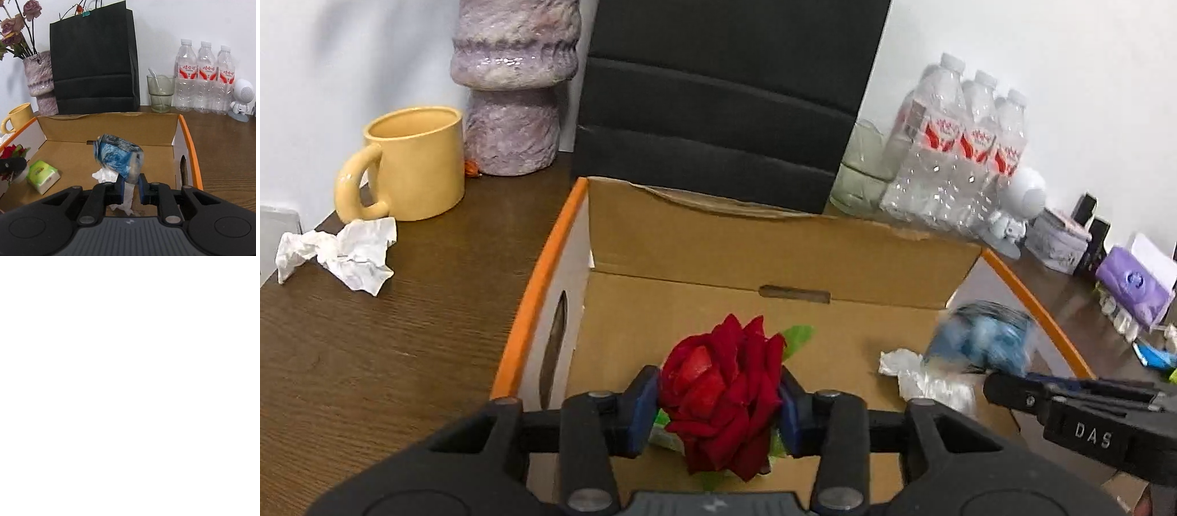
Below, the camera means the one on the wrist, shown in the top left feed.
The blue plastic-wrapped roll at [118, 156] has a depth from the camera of 13.3 centimetres.
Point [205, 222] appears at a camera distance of 4.6 centimetres.
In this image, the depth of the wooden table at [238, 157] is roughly 23.8 centimetres.
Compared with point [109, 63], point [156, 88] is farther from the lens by 6.8 centimetres.
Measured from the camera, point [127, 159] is 13.1 centimetres away.
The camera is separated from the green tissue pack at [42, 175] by 20.9 centimetres.
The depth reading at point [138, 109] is 47.4 centimetres.
